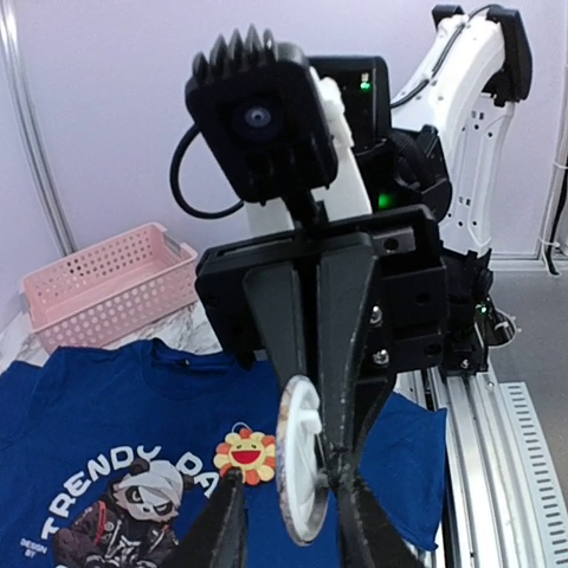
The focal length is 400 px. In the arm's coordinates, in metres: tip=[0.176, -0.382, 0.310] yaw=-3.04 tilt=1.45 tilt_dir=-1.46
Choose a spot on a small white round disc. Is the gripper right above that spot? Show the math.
Small white round disc: pixel (303, 496)
Spot straight below the gripper: (292, 485)
Error right in the picture ≈ 0.002 m
Error up in the picture ≈ -0.006 m
Picture right, in the arm's axes = (cos(yaw), sin(yaw)) = (cos(-3.04), sin(-3.04)) = (-0.995, -0.101)
Picture up, in the arm's axes = (-sin(yaw), cos(yaw)) = (0.101, -0.995)
Move = error right × picture right + error up × picture up = 0.002 × (-0.995, -0.101) + (-0.006) × (0.101, -0.995) = (-0.003, 0.006) m
Target = tip + move = (0.176, -0.382) + (-0.003, 0.006) = (0.173, -0.376) m
Length of the move = √((-0.003)² + 0.006²) = 0.007 m
Lined up (within 0.02 m)? 0.007 < 0.02, so yes
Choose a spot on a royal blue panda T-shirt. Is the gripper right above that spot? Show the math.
Royal blue panda T-shirt: pixel (111, 444)
Spot straight below the gripper: (292, 485)
Error right in the picture ≈ -0.233 m
Error up in the picture ≈ 0.200 m
Picture right, in the arm's axes = (cos(yaw), sin(yaw)) = (cos(-3.04), sin(-3.04)) = (-0.995, -0.101)
Picture up, in the arm's axes = (-sin(yaw), cos(yaw)) = (0.101, -0.995)
Move = error right × picture right + error up × picture up = -0.233 × (-0.995, -0.101) + 0.200 × (0.101, -0.995) = (0.252, -0.175) m
Target = tip + move = (0.176, -0.382) + (0.252, -0.175) = (0.428, -0.557) m
Length of the move = √(0.252² + (-0.175)²) = 0.307 m
Lined up (within 0.02 m)? 0.307 ≥ 0.02, so no
